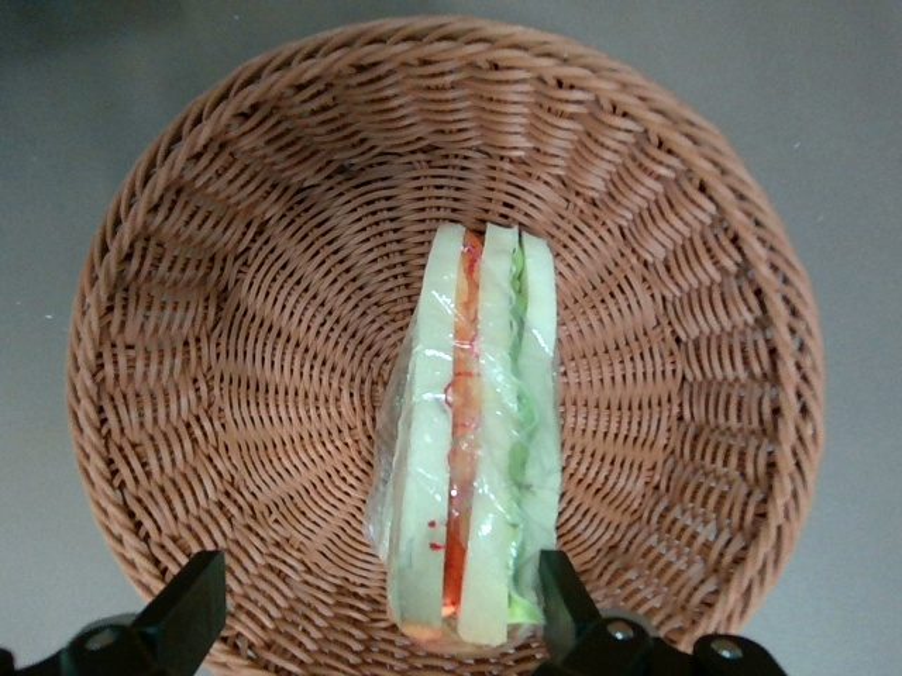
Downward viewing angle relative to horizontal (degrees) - 82 degrees
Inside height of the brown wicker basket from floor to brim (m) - 0.05 metres
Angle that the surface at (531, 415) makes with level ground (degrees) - 48 degrees
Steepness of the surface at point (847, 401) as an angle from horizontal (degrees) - 0 degrees
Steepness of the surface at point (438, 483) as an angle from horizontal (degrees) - 21 degrees
